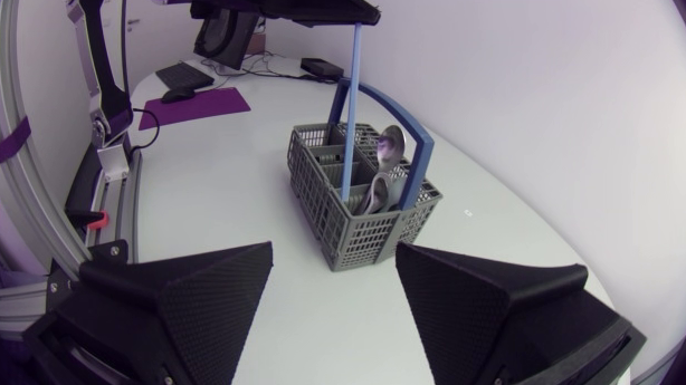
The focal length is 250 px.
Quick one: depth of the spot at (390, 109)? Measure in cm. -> 28.2 centimeters.
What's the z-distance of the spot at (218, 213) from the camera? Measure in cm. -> 38.2 centimeters.
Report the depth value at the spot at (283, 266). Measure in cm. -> 33.8 centimeters.
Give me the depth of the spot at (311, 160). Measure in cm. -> 34.6 centimeters.
